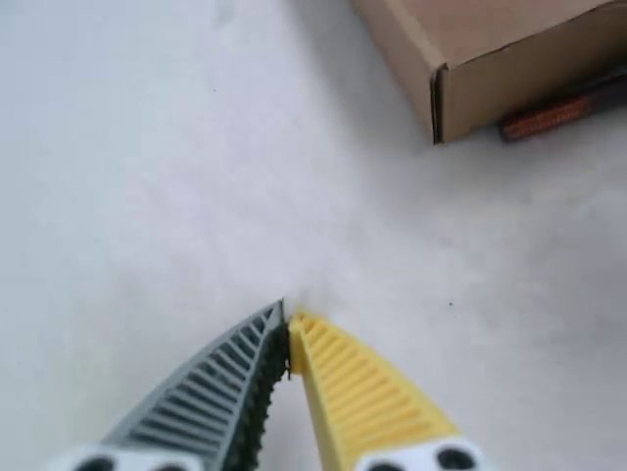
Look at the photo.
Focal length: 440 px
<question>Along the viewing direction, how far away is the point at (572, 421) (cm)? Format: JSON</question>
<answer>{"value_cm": 13.9}</answer>
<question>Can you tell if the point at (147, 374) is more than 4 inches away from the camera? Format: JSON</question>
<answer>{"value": true}</answer>
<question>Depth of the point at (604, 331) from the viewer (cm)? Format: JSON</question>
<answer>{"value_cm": 14.4}</answer>
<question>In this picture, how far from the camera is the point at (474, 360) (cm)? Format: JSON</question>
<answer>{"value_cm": 15.5}</answer>
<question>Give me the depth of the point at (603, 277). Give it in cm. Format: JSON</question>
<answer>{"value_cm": 15.0}</answer>
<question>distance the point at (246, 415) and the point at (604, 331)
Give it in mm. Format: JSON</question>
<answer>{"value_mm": 122}</answer>
